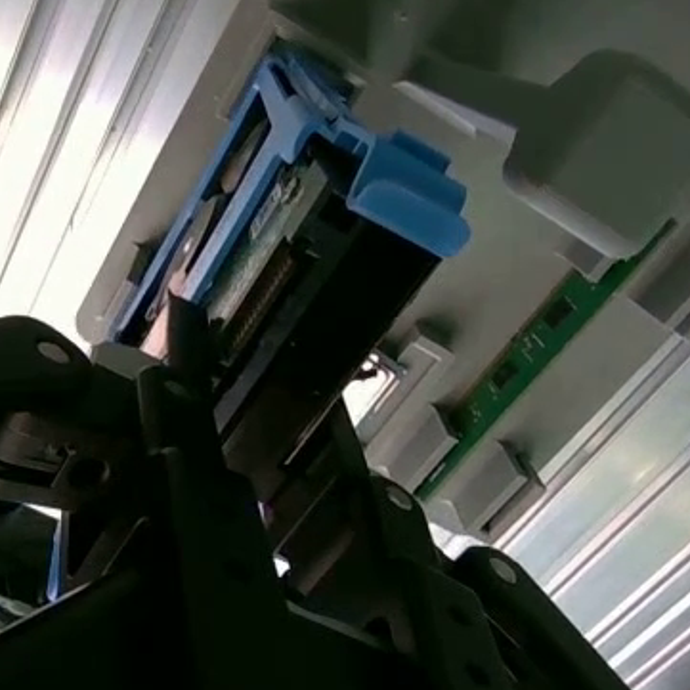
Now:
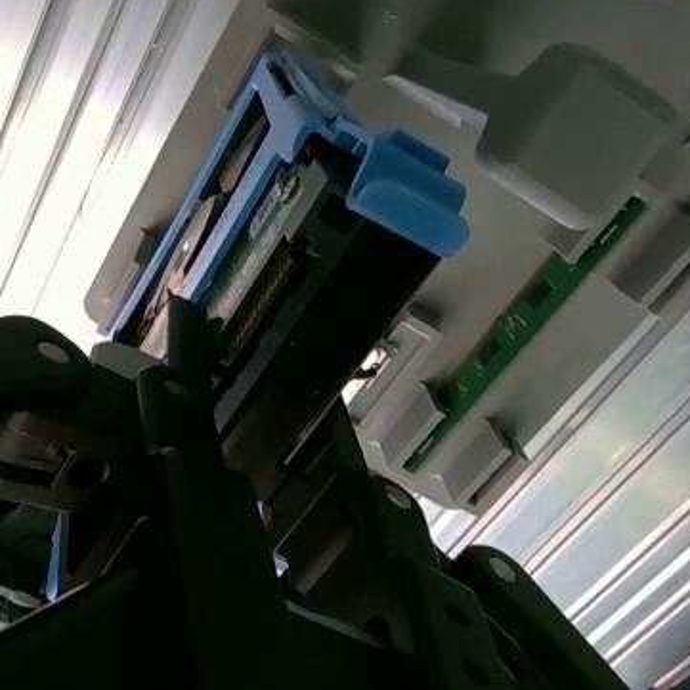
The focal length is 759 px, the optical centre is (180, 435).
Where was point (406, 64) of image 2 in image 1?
[418, 69]
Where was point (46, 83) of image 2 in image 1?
[37, 82]
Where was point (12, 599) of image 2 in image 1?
[8, 607]
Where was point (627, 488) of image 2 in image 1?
[647, 514]
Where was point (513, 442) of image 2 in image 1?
[527, 467]
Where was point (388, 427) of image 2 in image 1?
[397, 450]
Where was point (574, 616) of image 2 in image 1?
[589, 645]
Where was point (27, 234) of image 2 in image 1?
[15, 248]
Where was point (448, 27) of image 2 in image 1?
[463, 30]
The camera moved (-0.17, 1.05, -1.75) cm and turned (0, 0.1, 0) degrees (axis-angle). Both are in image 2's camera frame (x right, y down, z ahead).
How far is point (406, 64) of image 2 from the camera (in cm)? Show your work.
In image 1: (418, 69)
Lens distortion: small
Without the rotation = (418, 69) rotated by (0, -0.1, 0) degrees = (417, 69)
Disparity in x = 417 - 406 = 11 px
Pixels from centre = 417 - 180 = 237 px
Depth = (focal length × move right - pixels from centre × move ahead) / disparity = (759 × (-0.17) - 237 × (-1.75)) / 11 = (-129.03 - (-414.75)) / 11 = 285.72 / 11 = 26.0 cm
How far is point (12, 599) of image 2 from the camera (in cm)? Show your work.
In image 1: (8, 607)
Lens distortion: small
Without the rotation = (8, 607) rotated by (0, -0.1, 0) degrees = (7, 607)
Disparity in y = 607 - 599 = 8 px, too small to triangulate
Estimated depth ≈ 115.3 cm
